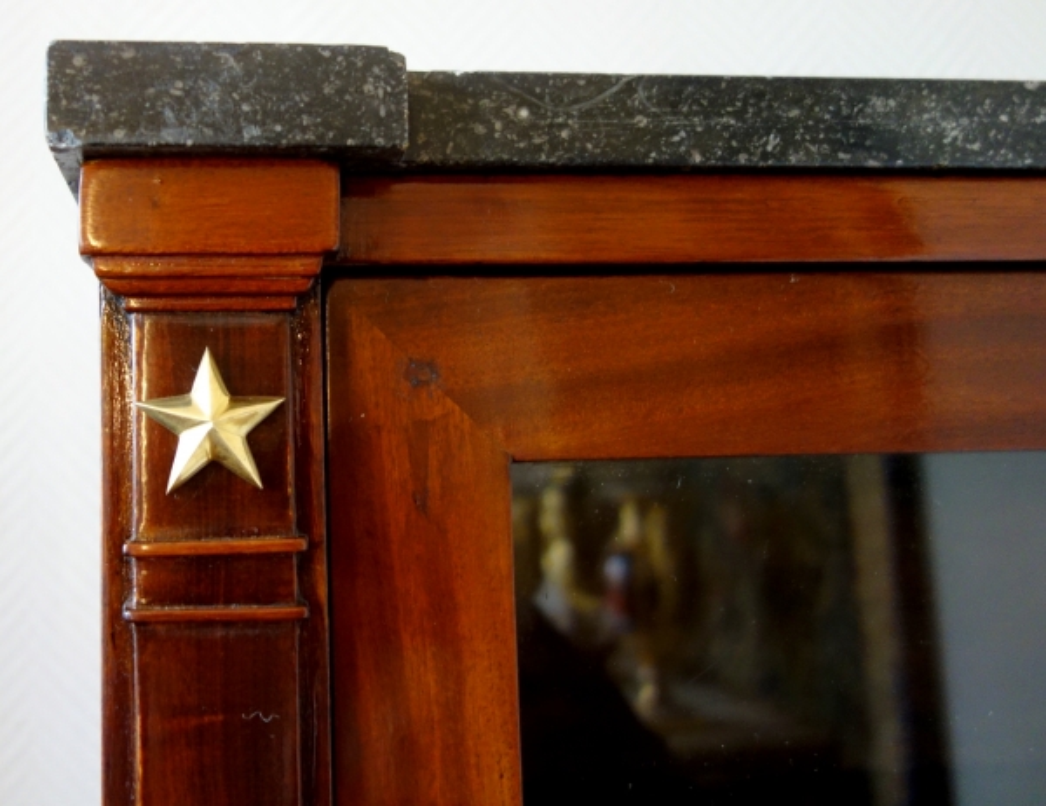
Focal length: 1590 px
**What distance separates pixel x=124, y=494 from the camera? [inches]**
Roughly 17.1 inches

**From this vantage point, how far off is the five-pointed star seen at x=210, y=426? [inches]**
Roughly 16.7 inches

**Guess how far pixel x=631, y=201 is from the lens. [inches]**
Roughly 18.2 inches

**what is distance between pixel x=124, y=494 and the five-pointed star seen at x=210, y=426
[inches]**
Roughly 1.3 inches

